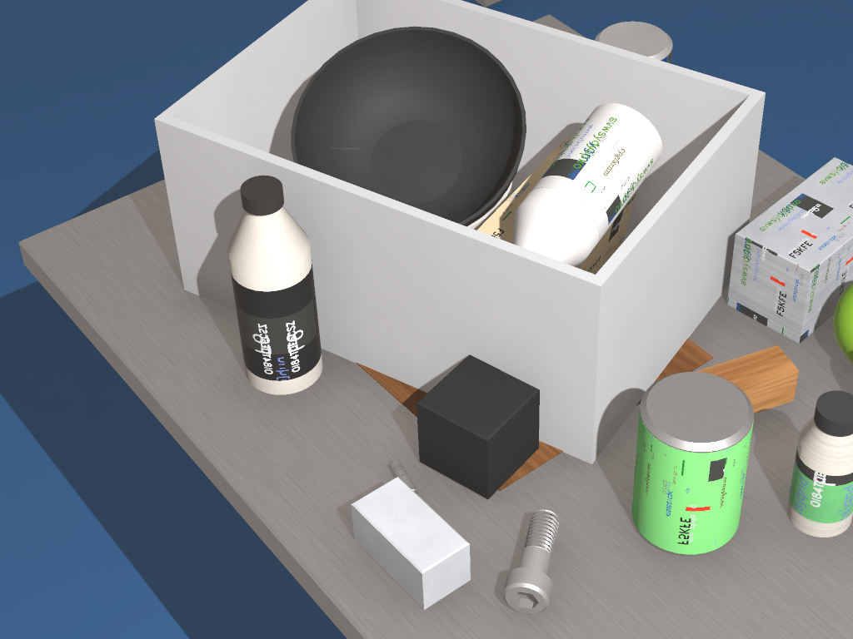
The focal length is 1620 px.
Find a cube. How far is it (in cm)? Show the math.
Location: (478, 426)
Endpoints: (449, 477), (506, 373)
Span in the image = √((506 − 449)² + (477 − 373)²) = 119 px
Actual span ≈ 8.5 cm
Depth = focal length × actual span ÷ span in the image = 1620 × 8.5 ÷ 119 = 115.7 cm
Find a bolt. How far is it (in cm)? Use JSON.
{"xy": [533, 566], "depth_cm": 107.3}
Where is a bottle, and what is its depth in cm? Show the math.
Location: (587, 185)
Endpoints: (554, 161), (621, 211)
Span in the image = √((621 − 554)² + (211 − 161)²) = 84 px
Actual span ≈ 6.2 cm
Depth = focal length × actual span ÷ span in the image = 1620 × 6.2 ÷ 84 = 119.6 cm
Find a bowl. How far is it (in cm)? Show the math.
Location: (415, 121)
Endpoints: (314, 75), (522, 152)
Span in the image = √((522 − 314)² + (152 − 75)²) = 222 px
Actual span ≈ 17.6 cm
Depth = focal length × actual span ÷ span in the image = 1620 × 17.6 ÷ 222 = 128.4 cm
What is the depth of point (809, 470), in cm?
108.2
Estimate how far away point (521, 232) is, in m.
1.18
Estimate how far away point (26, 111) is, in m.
2.65
